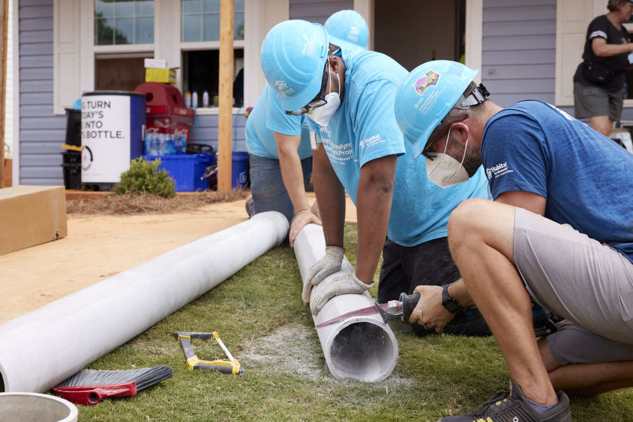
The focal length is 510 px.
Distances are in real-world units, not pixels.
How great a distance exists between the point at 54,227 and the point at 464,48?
6.42 m

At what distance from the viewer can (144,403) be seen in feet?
4.67

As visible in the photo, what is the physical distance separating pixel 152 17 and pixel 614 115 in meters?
6.38

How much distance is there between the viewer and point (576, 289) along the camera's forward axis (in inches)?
48.8

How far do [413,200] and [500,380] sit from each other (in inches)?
30.1

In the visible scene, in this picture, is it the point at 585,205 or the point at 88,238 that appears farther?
the point at 88,238

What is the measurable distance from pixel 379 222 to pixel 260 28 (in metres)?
6.02

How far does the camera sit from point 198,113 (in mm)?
7457

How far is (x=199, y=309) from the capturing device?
2309 millimetres

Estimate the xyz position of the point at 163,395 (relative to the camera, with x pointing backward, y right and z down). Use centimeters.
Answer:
(-148, -44, 54)

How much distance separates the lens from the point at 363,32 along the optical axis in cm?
410

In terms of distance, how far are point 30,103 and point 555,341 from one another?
8401 mm

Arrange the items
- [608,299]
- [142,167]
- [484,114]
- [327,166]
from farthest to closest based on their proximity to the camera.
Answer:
[142,167], [327,166], [484,114], [608,299]

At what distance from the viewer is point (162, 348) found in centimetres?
183

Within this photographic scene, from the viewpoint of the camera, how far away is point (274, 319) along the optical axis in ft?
7.32

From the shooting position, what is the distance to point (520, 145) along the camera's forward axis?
1265 mm

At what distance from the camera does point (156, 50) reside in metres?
7.51

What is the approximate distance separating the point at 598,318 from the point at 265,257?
235 cm

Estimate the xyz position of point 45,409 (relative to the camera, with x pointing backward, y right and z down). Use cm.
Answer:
(-111, -59, 43)

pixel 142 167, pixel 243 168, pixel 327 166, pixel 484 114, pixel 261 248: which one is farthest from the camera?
pixel 243 168

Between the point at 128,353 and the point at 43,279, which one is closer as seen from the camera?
the point at 128,353

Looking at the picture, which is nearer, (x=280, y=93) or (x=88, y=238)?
(x=280, y=93)

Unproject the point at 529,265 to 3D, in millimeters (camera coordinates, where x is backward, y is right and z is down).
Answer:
(-1257, 526, 134)
